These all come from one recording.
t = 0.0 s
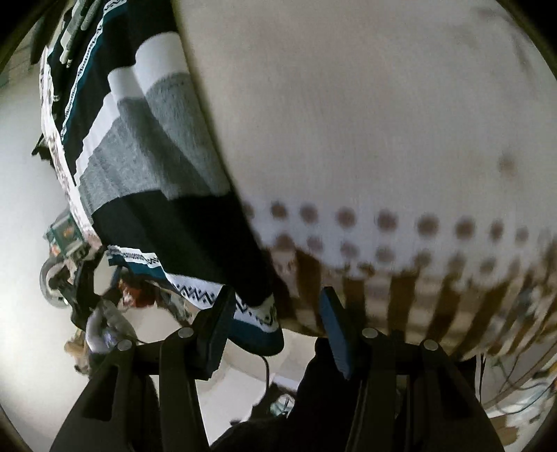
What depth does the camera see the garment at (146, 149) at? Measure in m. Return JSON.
{"answer_m": 0.110}
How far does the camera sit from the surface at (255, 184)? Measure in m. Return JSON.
{"answer_m": 0.110}
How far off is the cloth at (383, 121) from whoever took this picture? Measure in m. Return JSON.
{"answer_m": 0.063}
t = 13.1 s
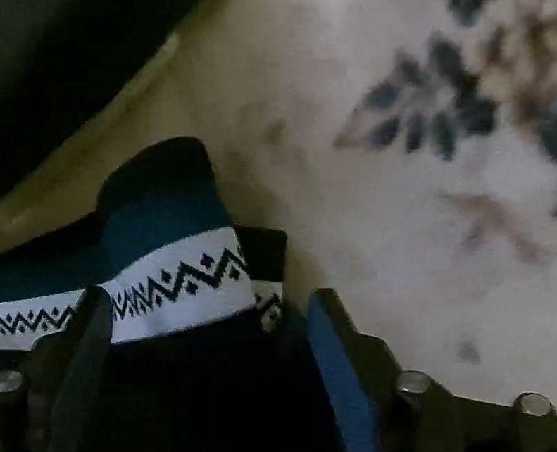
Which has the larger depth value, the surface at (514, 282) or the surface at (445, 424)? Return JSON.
{"answer": "surface at (514, 282)"}
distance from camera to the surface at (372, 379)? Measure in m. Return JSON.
{"answer_m": 0.082}
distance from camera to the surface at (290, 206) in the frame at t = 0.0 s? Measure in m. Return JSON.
{"answer_m": 0.107}
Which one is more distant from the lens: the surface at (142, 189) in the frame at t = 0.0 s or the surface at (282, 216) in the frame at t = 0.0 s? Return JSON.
{"answer": "surface at (142, 189) in the frame at t = 0.0 s"}
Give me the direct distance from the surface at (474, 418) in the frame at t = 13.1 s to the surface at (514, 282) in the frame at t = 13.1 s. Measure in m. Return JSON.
{"answer_m": 0.047}
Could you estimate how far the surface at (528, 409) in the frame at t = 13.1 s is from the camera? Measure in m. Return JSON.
{"answer_m": 0.070}
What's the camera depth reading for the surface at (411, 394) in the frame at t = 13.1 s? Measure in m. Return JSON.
{"answer_m": 0.075}
